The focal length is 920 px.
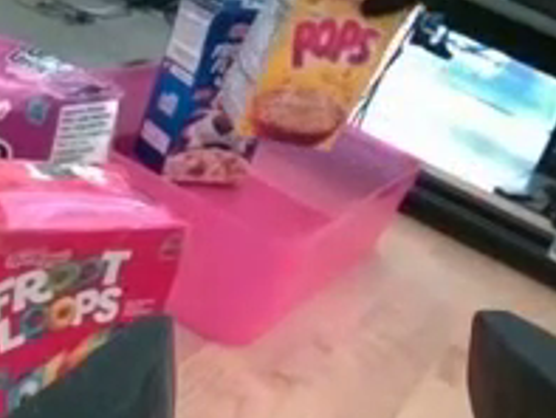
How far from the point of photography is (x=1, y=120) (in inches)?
12.95

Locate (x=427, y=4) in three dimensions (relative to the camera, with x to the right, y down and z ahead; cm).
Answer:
(8.7, -12.0, 53.9)

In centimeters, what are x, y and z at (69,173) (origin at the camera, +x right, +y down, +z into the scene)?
(-6.1, -1.0, 26.1)

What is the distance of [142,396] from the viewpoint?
84mm

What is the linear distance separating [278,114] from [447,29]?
0.722m

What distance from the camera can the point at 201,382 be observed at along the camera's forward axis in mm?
422

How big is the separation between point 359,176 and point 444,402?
0.210 metres

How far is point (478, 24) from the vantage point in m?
1.210

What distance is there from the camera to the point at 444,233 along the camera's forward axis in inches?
28.94

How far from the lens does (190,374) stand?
0.425 m

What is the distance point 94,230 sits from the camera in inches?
9.86

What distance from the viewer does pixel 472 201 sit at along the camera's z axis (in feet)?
2.516

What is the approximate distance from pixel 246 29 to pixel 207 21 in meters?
0.032

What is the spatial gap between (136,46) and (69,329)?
4.006 meters

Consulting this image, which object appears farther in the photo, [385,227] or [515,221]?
[515,221]

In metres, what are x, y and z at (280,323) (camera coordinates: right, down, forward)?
(0.001, 0.062, 0.500)

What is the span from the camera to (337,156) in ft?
2.164

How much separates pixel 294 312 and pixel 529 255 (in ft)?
0.878
